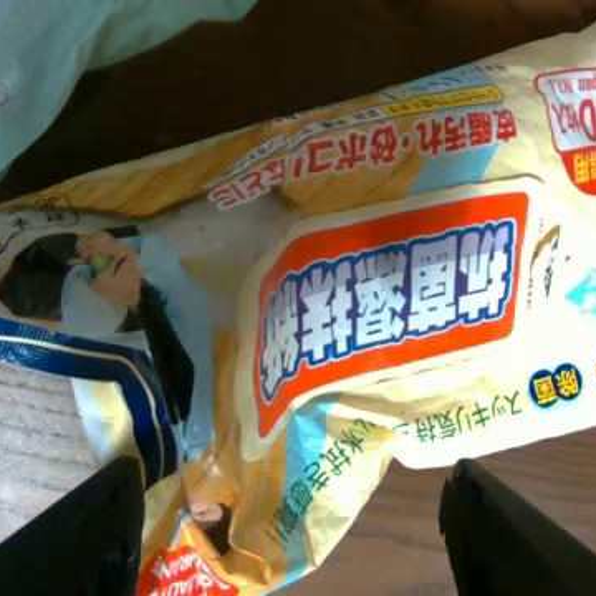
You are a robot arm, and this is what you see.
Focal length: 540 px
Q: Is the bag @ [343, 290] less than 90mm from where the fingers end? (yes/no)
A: Yes
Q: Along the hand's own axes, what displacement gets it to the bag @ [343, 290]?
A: 12mm right, 24mm up, 31mm forward
